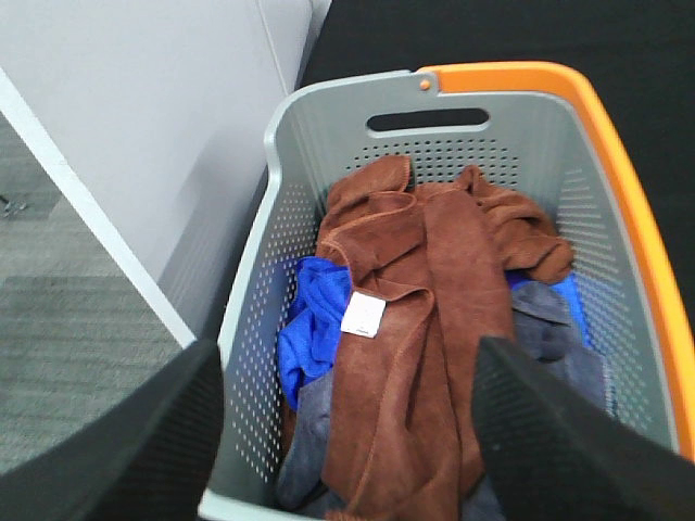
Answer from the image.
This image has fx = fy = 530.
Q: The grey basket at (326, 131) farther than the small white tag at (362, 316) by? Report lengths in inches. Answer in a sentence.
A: The depth of the grey basket at (326, 131) exceeds that of the small white tag at (362, 316) by 4.6 in.
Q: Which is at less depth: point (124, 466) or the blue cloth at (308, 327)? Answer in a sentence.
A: Of point (124, 466) and the blue cloth at (308, 327), the lower depth value goes to point (124, 466).
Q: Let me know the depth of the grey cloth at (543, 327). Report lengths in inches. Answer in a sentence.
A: The camera sees the grey cloth at (543, 327) at a depth of 16.8 in.
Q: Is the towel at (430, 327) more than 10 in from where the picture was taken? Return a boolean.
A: true
